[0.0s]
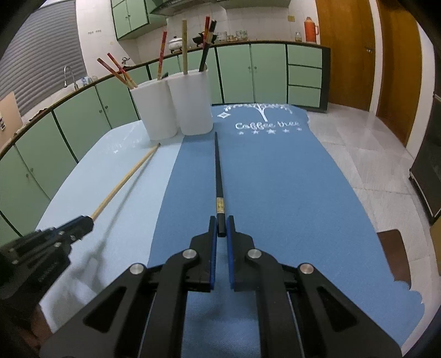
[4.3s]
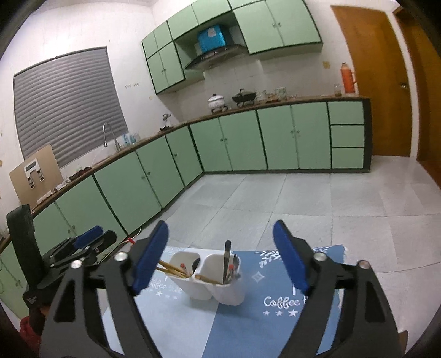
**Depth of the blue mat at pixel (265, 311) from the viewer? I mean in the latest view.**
270 mm

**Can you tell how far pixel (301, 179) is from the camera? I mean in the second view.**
1602 mm

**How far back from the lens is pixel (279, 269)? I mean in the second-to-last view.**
61 mm

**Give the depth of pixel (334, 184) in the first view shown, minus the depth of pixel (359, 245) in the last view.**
-549 mm

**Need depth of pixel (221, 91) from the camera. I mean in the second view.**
2210 mm

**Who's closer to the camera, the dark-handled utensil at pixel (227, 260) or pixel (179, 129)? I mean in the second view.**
the dark-handled utensil at pixel (227, 260)

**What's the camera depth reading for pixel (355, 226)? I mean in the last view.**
871 mm

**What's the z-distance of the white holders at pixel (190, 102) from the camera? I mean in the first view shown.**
276 mm

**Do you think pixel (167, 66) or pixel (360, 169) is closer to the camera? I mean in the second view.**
pixel (360, 169)

